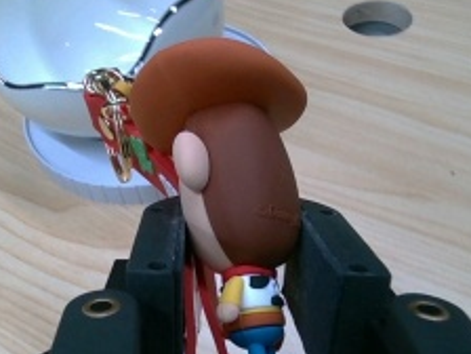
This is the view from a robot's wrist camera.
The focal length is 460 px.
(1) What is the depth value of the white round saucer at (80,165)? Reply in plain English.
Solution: Relative to the camera, the white round saucer at (80,165) sits at a depth of 26.5cm.
